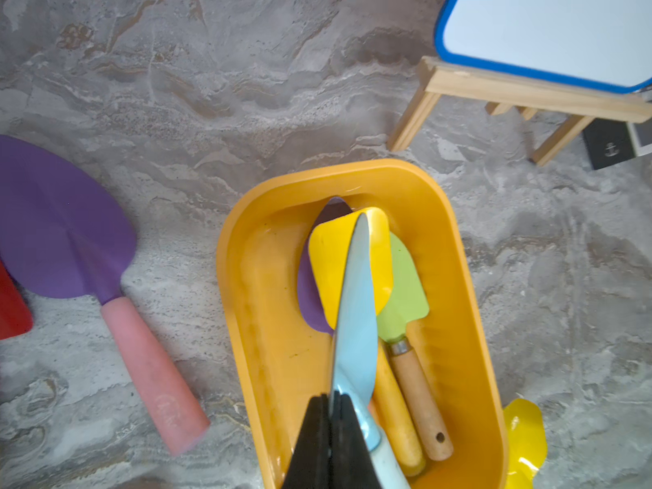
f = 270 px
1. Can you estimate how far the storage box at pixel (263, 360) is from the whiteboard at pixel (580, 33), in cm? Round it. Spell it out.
Thirty centimetres.
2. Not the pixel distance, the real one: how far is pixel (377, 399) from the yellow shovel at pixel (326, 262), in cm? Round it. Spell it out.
Eleven centimetres.
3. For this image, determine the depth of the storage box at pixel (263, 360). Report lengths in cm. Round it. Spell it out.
Twenty-one centimetres.
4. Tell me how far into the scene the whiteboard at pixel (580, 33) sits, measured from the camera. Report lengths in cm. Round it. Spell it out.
Eighteen centimetres.
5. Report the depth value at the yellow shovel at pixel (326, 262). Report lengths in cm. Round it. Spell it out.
Nineteen centimetres.
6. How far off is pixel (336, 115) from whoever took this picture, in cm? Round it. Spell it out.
Twenty-five centimetres.
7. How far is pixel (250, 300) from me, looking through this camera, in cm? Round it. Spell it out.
Twenty-one centimetres.
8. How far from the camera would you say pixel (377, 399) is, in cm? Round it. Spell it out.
Twenty-two centimetres.
